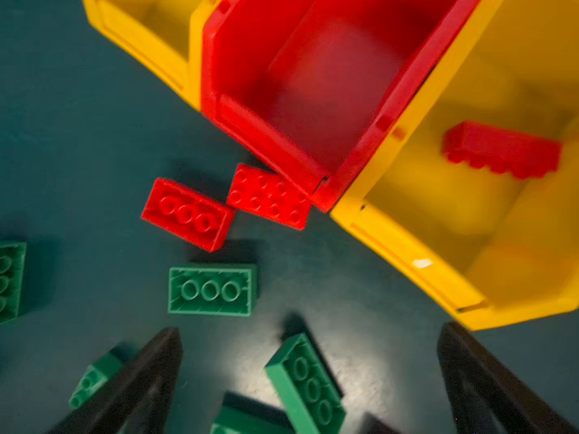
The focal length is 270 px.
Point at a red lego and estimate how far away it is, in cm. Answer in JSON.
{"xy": [262, 193], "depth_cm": 21.0}
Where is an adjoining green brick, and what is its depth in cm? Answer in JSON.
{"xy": [308, 393], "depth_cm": 18.8}
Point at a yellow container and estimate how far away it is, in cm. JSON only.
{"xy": [564, 63], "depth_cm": 18.8}
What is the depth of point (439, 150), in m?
0.21
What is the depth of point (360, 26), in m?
0.23
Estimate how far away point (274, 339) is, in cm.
22.5
